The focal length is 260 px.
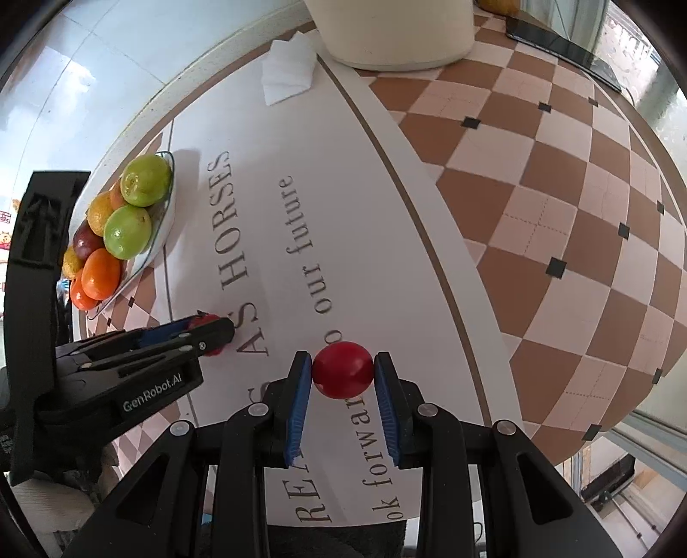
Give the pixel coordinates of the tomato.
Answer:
(205, 319)

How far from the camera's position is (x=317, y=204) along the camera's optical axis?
179 millimetres

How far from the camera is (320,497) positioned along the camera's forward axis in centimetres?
15.0

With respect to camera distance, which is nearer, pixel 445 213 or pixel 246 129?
pixel 445 213

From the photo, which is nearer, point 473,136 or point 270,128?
point 473,136

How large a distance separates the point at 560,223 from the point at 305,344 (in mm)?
190

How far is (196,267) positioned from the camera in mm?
208

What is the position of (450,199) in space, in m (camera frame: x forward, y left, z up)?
(0.151, -0.069, 0.058)

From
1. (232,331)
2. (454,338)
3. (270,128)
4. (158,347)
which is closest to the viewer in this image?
(158,347)

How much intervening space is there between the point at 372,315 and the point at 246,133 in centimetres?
21.1

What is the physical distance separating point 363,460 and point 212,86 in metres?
0.469

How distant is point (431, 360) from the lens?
5.67 inches

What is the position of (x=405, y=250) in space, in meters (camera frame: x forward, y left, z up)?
(0.156, -0.039, 0.025)

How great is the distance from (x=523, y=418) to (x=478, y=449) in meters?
0.100

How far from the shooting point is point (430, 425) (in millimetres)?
65

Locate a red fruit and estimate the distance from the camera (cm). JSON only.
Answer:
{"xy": [342, 374], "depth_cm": 10.8}

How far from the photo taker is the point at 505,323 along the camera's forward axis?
133 millimetres

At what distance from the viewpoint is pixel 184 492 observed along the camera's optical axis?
0.132ft

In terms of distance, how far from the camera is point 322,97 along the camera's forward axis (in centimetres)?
19.3
